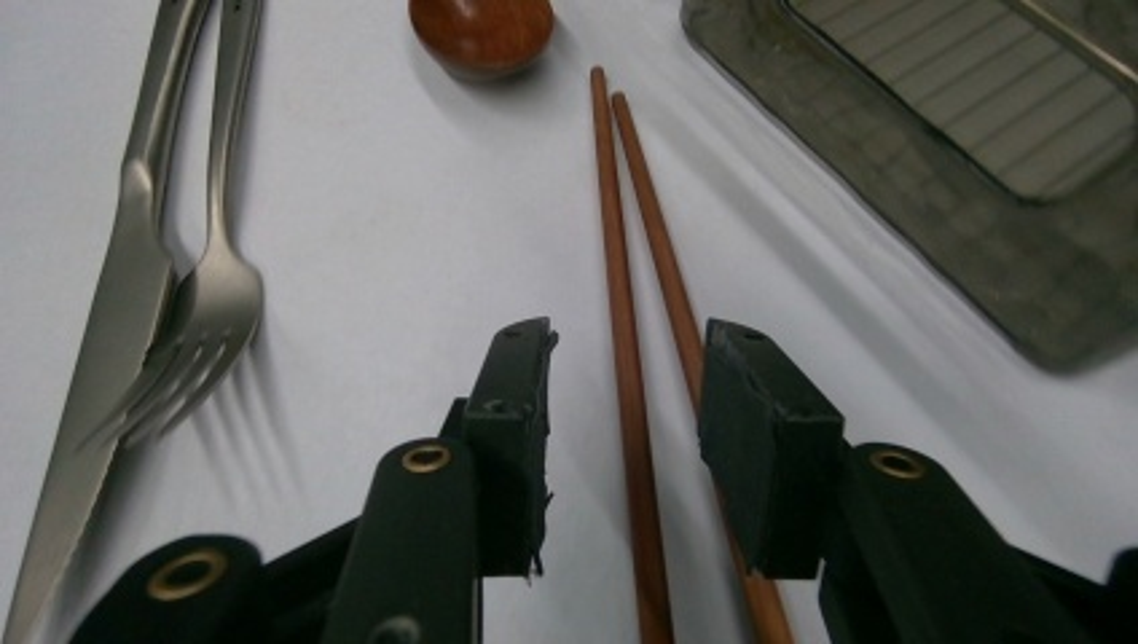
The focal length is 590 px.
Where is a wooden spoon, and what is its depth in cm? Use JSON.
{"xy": [484, 36], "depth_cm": 16.7}
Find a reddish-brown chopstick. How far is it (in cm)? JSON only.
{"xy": [653, 610], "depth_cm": 11.8}
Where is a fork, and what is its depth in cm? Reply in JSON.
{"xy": [208, 334], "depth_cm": 14.4}
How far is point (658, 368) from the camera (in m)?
0.140
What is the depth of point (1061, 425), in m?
0.136
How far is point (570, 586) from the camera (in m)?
0.121
